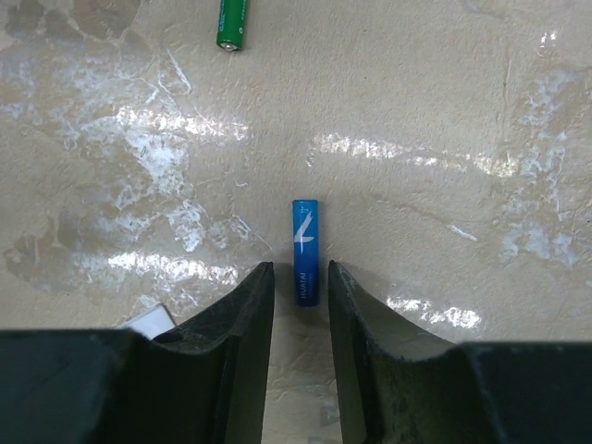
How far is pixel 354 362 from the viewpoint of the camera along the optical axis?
0.240ft

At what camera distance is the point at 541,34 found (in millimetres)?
136

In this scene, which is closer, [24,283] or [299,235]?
[299,235]

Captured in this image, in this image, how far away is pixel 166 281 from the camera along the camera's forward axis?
0.526 ft

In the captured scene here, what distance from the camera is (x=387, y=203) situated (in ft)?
0.484

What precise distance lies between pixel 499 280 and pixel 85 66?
0.196 m

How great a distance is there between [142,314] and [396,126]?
136 millimetres

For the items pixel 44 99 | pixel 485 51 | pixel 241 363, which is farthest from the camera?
pixel 44 99

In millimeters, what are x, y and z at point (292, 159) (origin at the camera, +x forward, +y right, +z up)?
(150, -4, 28)

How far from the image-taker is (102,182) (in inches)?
6.27

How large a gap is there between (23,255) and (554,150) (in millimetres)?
233

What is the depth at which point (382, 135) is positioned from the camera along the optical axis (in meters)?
0.145

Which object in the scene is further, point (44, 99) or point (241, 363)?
point (44, 99)

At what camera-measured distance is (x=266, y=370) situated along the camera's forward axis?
0.123 meters

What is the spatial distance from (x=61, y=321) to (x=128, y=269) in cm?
4.3

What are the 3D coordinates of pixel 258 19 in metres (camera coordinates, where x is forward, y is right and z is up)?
(0.146, -0.018, 0.084)

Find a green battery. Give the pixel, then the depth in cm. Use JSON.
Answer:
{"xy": [232, 22], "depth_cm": 13.8}

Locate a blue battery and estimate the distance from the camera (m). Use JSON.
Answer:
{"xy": [305, 242], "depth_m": 0.144}

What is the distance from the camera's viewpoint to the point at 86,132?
0.158 meters
